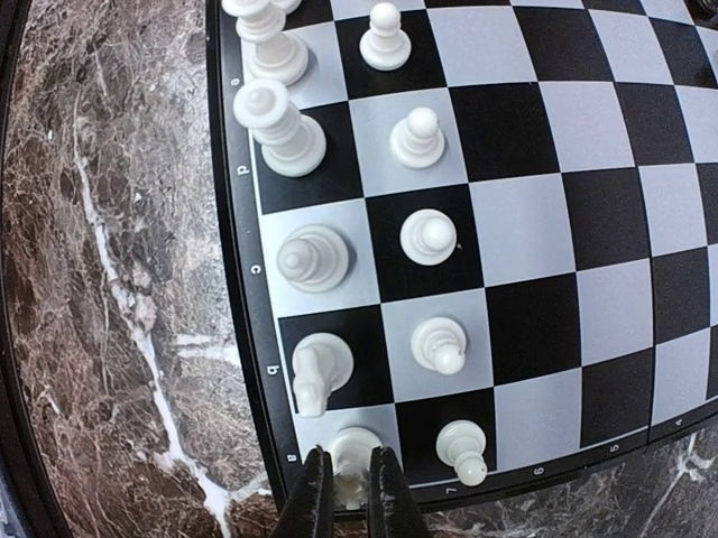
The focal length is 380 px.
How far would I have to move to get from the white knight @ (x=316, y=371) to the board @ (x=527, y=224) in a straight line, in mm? Somewhere around 75 mm.
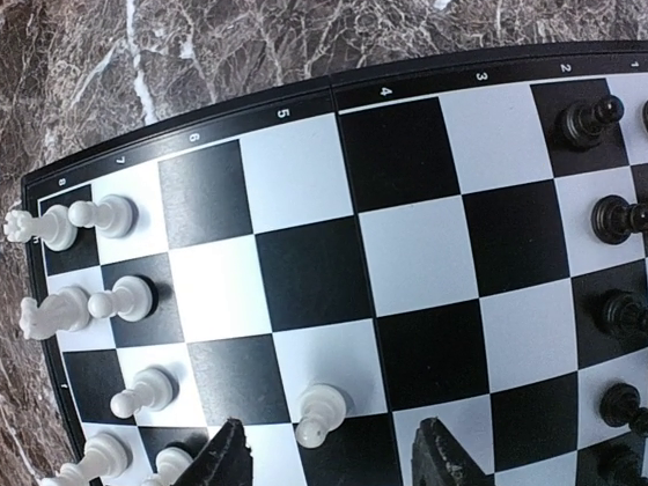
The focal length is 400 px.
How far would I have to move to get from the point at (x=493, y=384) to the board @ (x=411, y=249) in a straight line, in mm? Somewhere around 51 mm.
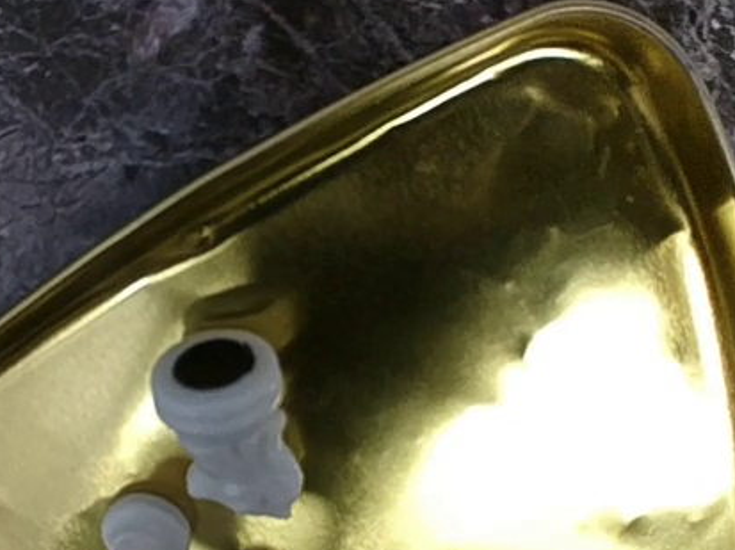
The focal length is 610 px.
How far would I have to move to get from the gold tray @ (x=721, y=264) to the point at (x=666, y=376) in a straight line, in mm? Somewhere around 20 mm.
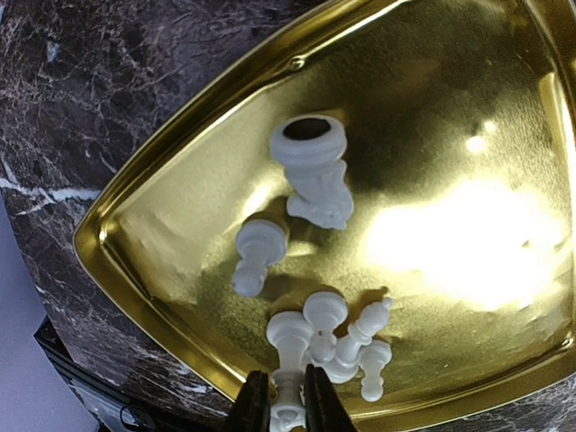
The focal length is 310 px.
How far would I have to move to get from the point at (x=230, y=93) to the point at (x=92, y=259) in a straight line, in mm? Somewhere around 90 mm.
